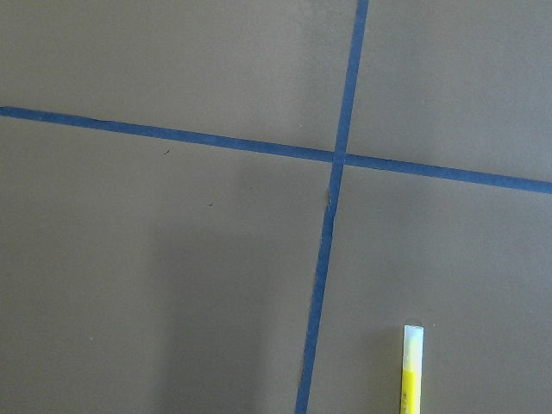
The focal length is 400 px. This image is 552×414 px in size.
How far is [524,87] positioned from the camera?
0.360 m

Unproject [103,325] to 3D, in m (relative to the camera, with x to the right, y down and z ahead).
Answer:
(-0.159, 0.110, 0.366)

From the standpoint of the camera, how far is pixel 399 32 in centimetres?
37.1

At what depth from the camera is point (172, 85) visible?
1.250 feet

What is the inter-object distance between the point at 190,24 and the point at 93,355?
32.4 centimetres

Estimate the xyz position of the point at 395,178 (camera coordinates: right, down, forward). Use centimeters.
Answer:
(10.7, -2.5, 36.1)

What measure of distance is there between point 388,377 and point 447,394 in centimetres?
5.2

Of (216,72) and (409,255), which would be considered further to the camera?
(216,72)

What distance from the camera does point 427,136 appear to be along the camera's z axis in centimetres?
36.2

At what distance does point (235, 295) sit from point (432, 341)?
177 mm

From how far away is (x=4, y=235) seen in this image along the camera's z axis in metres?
0.379

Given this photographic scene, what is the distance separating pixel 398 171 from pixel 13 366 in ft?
1.305

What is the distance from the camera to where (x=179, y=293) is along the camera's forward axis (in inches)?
14.35

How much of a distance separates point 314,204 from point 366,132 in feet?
0.270

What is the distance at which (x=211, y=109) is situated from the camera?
0.377 metres

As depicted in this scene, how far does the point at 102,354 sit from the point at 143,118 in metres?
0.223

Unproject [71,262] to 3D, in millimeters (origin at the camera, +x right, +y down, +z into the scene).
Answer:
(-193, 53, 373)

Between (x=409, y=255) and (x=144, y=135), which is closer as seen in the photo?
(x=409, y=255)

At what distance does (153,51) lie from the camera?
385 millimetres

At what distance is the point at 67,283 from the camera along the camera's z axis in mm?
372
